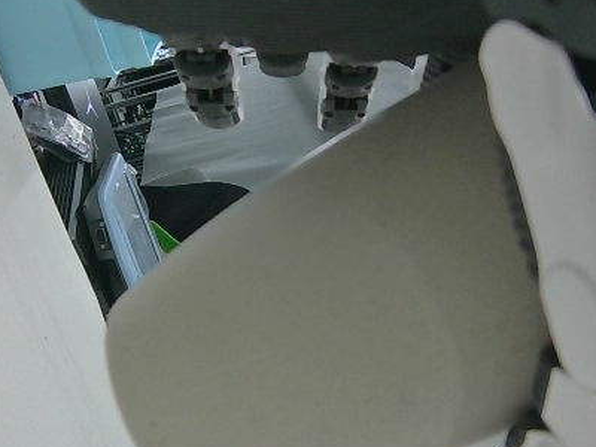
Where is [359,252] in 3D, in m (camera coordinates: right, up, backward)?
(0.010, -0.005, -0.109)

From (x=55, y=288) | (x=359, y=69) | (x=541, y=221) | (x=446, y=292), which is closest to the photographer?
(x=541, y=221)

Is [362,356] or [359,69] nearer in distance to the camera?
[362,356]

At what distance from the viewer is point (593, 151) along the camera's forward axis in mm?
72

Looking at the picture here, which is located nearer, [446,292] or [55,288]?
[446,292]

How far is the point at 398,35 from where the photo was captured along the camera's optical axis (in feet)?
0.30

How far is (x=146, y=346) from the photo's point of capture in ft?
0.41

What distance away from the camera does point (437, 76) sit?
0.392ft

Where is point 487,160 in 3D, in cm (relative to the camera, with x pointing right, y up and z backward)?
(2.9, 1.0, -10.5)

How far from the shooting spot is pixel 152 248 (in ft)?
3.05

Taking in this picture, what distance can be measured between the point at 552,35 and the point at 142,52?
53.4 cm

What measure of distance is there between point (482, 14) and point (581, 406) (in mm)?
51

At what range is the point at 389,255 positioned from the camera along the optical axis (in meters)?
0.11

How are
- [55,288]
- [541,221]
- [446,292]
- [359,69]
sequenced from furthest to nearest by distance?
1. [55,288]
2. [359,69]
3. [446,292]
4. [541,221]

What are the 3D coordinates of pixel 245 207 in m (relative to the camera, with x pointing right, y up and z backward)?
(-0.010, 0.003, -0.124)

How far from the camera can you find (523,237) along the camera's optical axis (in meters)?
0.10

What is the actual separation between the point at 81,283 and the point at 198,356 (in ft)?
1.72

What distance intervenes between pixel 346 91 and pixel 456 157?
8.2 centimetres

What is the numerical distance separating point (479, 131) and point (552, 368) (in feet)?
0.12

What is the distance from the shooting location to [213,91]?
176 millimetres

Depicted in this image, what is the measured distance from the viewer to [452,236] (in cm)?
10.6

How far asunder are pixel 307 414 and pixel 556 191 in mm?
58

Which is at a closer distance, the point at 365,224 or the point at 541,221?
the point at 541,221
